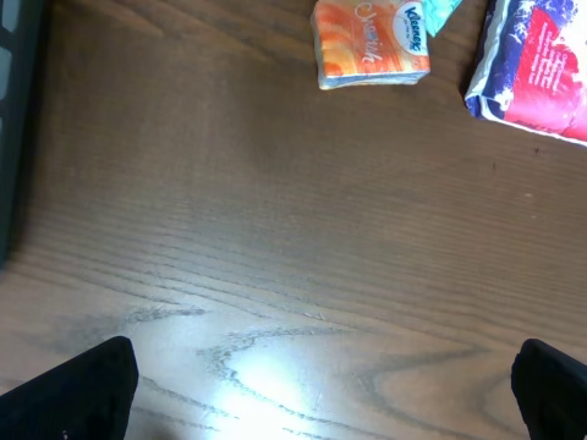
More than 60 centimetres between the camera and the surface at x=330, y=252?
No
distance camera the surface at x=3, y=355
Give it in centimetres.
28 centimetres
Tell me how far it is between the surface at x=191, y=103 and the surface at x=3, y=355. Give it in centimetres.
21 centimetres
